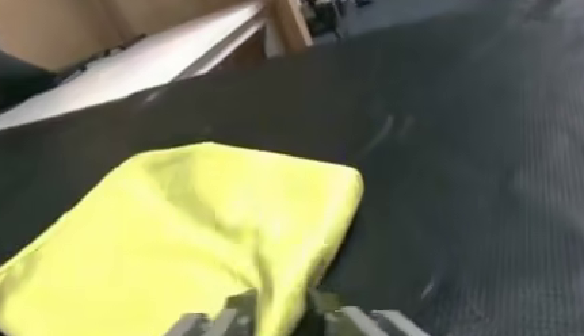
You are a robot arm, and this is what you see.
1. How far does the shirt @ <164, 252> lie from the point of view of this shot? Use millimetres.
282 millimetres.
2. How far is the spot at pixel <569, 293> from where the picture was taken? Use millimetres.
186 millimetres.
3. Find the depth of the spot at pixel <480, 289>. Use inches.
8.0 inches.
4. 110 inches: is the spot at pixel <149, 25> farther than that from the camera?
No.
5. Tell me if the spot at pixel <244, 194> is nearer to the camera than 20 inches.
Yes.
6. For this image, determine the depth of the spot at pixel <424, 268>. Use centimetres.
22.4 centimetres.
